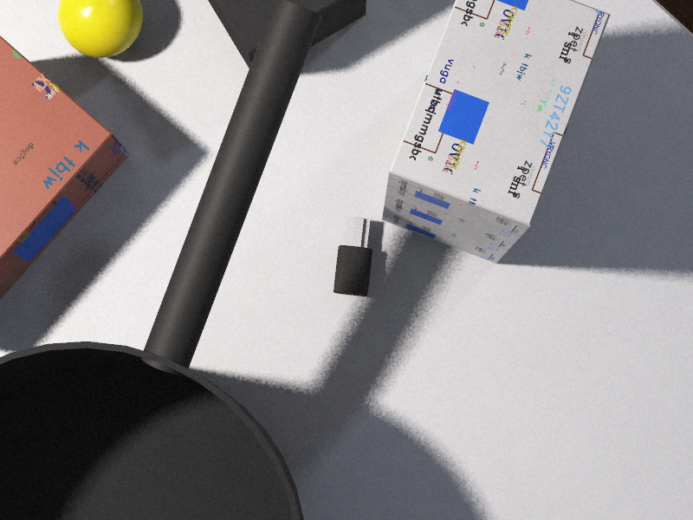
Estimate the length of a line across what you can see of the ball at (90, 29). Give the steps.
Physical size ~ 4.0 cm
Edge pixels: (61, 29), (140, 29)
Size in the image = 140 - 61 = 79 px
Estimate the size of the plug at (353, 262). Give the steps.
Physical size ~ 3.9 cm
Edge pixels: (350, 294), (358, 218)
Size in the image = sqrt((358 - 350)**2 + (294 - 218)**2) = 76 px
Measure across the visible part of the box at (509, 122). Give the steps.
Physical size ~ 6.2 cm
Edge pixels: (421, 88), (561, 142)
Size in the image = sqrt((561 - 421)**2 + (142 - 88)**2) = 150 px
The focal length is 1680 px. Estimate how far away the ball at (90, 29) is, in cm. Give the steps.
Distance = focal length * physical size / size in the image = 1680 * 4.0 / 79 = 85.1 cm
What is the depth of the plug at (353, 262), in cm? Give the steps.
Distance = focal length * physical size / size in the image = 1680 * 3.9 / 76 = 86.2 cm
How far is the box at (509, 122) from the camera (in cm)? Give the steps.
Distance = focal length * physical size / size in the image = 1680 * 6.2 / 150 = 69.4 cm
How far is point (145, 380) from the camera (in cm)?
85.9
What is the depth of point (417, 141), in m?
0.70
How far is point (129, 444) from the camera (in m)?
0.86
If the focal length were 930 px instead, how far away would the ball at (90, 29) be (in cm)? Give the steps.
Distance = focal length * physical size / size in the image = 930 * 4.0 / 79 = 47.1 cm
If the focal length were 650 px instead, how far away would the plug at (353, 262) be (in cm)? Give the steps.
Distance = focal length * physical size / size in the image = 650 * 3.9 / 76 = 33.4 cm
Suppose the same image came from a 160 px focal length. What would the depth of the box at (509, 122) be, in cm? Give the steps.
Distance = focal length * physical size / size in the image = 160 * 6.2 / 150 = 6.6 cm
